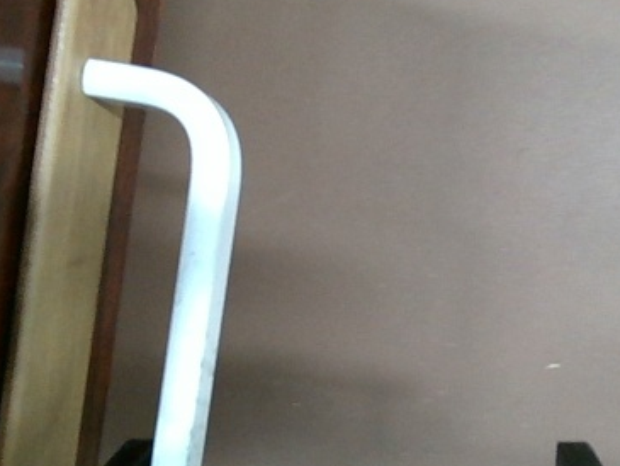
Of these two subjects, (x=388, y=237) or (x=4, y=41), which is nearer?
(x=4, y=41)

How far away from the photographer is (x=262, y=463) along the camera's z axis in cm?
29.2

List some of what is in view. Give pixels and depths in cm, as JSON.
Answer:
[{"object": "handle", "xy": [202, 288], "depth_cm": 13.4}]

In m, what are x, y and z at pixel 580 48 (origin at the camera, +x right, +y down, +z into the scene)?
(0.112, -0.077, 0.261)

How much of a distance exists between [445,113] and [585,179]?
65 mm

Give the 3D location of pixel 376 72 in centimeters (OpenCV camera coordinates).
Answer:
(2.8, -6.8, 27.8)

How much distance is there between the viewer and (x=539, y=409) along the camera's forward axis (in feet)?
0.881

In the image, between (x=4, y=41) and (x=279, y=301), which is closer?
(x=4, y=41)

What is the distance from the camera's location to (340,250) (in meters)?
0.283

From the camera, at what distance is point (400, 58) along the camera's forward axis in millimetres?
276

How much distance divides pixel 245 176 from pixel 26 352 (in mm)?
162

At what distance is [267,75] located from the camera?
0.287 meters

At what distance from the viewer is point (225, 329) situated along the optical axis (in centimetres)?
29.5

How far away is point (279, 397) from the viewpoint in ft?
0.952

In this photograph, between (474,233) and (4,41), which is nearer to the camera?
(4,41)

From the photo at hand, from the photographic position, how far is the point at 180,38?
0.962ft

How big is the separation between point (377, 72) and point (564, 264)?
11.3cm

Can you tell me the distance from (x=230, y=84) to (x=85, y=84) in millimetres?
152
